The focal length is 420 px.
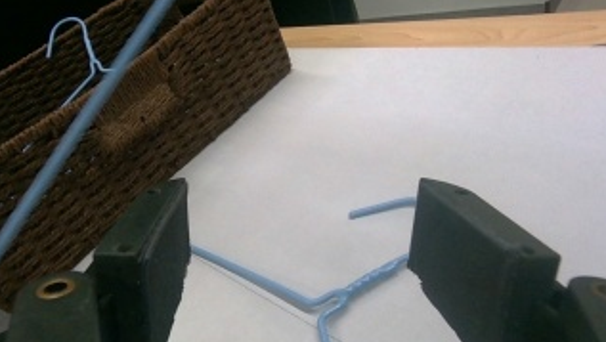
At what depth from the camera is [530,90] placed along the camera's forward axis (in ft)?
1.062

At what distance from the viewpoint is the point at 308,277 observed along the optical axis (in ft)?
0.842

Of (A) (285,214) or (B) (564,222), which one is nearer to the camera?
(B) (564,222)

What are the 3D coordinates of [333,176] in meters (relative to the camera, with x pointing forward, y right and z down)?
(0.321, 0.022, 0.005)

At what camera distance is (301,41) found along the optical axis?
579mm

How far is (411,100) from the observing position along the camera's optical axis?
1.192ft

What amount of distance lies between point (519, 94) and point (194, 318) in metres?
0.281

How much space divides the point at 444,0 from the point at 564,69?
156.1 cm

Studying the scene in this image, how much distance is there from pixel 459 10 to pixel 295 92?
4.968 ft

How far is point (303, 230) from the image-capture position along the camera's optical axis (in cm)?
28.9

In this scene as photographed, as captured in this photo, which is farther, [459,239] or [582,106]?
[582,106]

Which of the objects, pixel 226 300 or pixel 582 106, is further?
pixel 582 106

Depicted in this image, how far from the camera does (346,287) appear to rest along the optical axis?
239mm

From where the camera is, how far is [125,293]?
0.069 m

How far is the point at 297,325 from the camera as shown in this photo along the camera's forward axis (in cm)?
23.3

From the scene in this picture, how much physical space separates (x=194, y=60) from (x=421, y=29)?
26.4 centimetres

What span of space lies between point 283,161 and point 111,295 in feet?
0.951

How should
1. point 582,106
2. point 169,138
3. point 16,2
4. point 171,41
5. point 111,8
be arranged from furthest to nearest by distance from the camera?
1. point 16,2
2. point 111,8
3. point 169,138
4. point 171,41
5. point 582,106

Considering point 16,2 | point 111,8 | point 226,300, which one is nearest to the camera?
point 226,300

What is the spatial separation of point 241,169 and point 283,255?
116 millimetres

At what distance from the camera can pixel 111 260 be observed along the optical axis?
0.223 feet

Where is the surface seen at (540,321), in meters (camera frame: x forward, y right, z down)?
(0.070, 0.038, 0.025)

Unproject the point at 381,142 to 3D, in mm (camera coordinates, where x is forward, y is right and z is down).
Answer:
(334, 60, -22)
